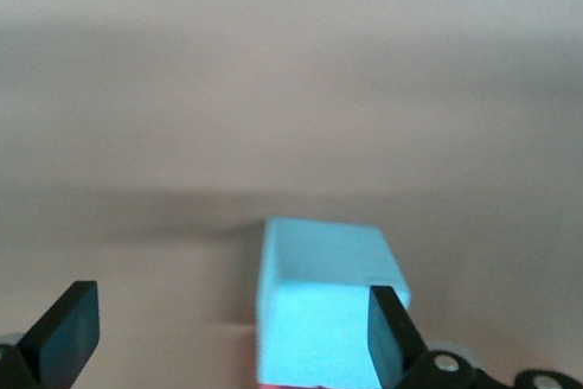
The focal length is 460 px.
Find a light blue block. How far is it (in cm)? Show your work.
Location: (321, 266)
Edge pixels: (325, 386), (340, 225)
Apparent size = √((340 - 325)² + (386 - 225)²) = 162 px
Real size ≈ 7.6 cm
Distance from the camera = focal length · real size / apparent size = 460 · 7.6 / 162 = 21.6 cm
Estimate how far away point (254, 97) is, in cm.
22.8
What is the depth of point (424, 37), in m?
0.22
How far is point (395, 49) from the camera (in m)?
0.22
